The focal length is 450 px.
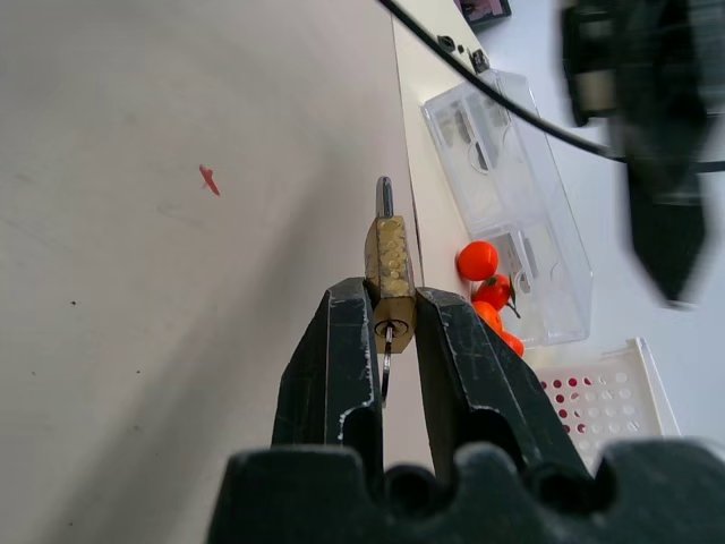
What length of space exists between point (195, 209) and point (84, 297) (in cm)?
6.1

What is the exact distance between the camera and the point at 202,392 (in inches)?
6.30

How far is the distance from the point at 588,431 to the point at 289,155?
396 mm

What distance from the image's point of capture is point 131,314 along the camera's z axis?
0.147m

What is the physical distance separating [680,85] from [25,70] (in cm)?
20.5

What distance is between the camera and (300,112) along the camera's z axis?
0.913 feet

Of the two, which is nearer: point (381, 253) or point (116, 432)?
point (381, 253)

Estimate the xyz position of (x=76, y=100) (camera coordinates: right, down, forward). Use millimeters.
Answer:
(-98, -59, 153)

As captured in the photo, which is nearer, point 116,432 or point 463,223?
point 116,432

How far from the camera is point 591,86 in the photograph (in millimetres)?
158

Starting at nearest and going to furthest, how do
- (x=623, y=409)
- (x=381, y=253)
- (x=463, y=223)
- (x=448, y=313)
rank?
(x=448, y=313)
(x=381, y=253)
(x=623, y=409)
(x=463, y=223)

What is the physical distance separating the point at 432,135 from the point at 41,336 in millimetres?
454

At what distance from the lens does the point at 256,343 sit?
0.618 feet

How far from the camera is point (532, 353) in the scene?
0.541 m

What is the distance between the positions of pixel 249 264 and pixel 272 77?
0.127 metres

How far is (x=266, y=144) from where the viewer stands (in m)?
0.239

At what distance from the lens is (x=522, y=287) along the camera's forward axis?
52.0cm

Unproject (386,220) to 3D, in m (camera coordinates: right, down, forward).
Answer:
(0.007, -0.012, 0.112)

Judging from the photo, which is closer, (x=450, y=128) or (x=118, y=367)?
(x=118, y=367)

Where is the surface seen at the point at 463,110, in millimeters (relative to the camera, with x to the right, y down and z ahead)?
(116, -175, 488)

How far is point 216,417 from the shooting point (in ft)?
0.532

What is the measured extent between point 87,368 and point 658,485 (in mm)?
139

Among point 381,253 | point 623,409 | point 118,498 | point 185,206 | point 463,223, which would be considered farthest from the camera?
point 463,223
